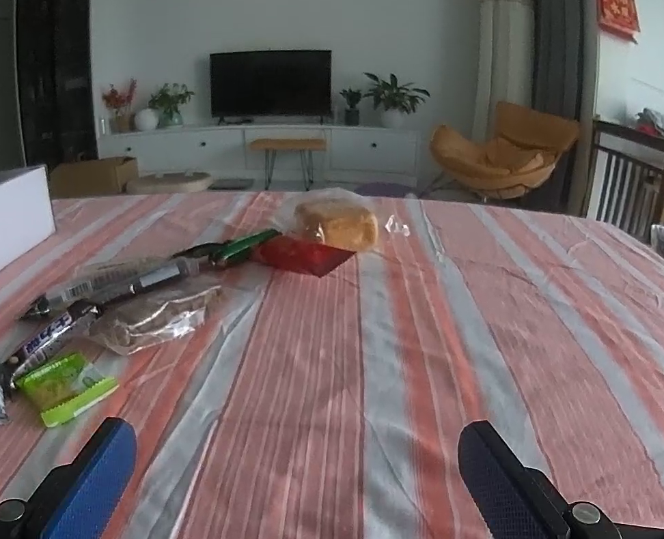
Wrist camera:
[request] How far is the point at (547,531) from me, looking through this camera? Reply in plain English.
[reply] The camera is separated from the point at (547,531) by 6.1 cm.
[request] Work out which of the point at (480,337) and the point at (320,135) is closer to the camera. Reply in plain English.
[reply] Of the point at (480,337) and the point at (320,135), the one in front from the camera's view is the point at (480,337).
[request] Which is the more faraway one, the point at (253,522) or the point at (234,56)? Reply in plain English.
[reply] As for the point at (253,522) and the point at (234,56), the farther away is the point at (234,56).
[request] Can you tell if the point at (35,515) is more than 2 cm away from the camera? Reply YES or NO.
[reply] YES
